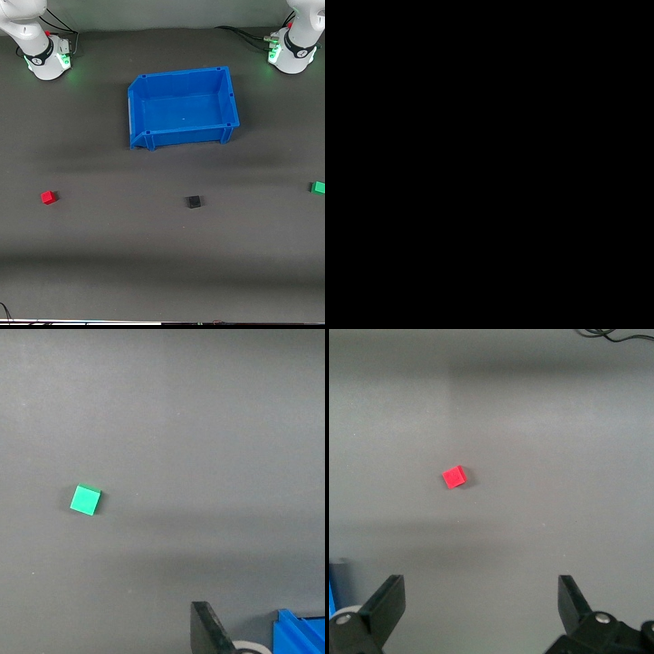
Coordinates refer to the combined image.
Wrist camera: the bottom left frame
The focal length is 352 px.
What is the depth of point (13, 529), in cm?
55.8
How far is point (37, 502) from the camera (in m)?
0.551
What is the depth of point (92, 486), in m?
0.547
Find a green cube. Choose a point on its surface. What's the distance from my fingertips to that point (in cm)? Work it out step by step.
Where the fingertips would meet: pixel (89, 626), depth ≈ 16.4 cm
Green cube: pixel (85, 500), depth ≈ 52.3 cm
Ahead = object depth − fingertip depth = 52.3 − 16.4 = 35.9 cm
Right of the fingertips ≈ -2.8 cm
Down from the fingertips ≈ -5.1 cm
Straight-line distance = √(ahead² + right² + down²) = √(35.9² + (-2.8)² + (-5.1)²) = 36.4 cm
